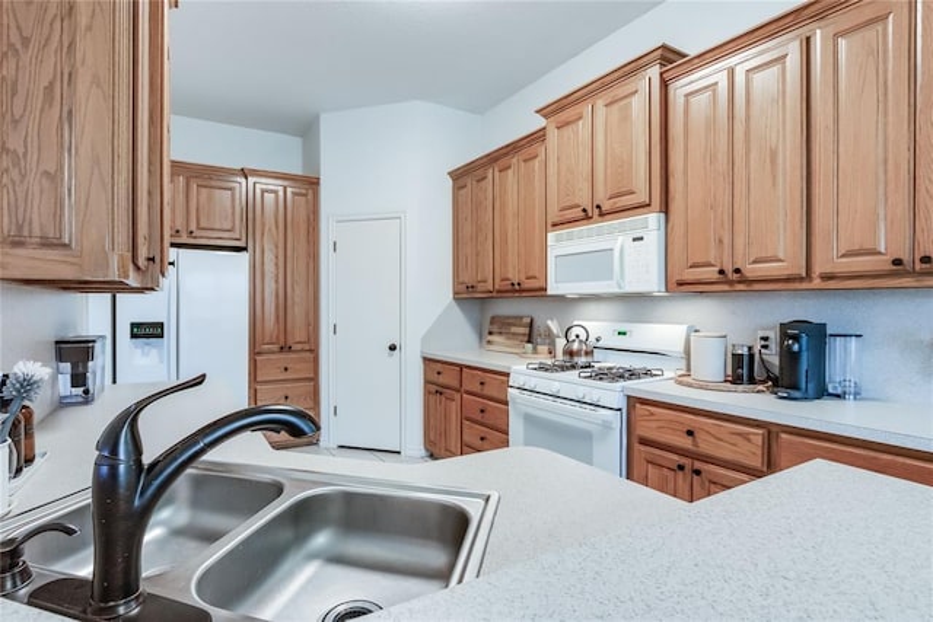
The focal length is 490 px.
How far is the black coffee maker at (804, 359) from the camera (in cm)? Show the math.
Endpoints: (802, 319), (800, 400)
Physical size ≈ 31.0 cm
Size in pixels = √((802 - 800)² + (400 - 319)²) = 81 px
Distance = focal length × physical size / size in pixels = 490 × 31.0 / 81 = 187.5 cm
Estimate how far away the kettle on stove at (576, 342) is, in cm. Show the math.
Endpoints: (577, 323), (577, 362)
Physical size ≈ 24.9 cm
Size in pixels = 362 - 323 = 39 px
Distance = focal length × physical size / size in pixels = 490 × 24.9 / 39 = 312.8 cm
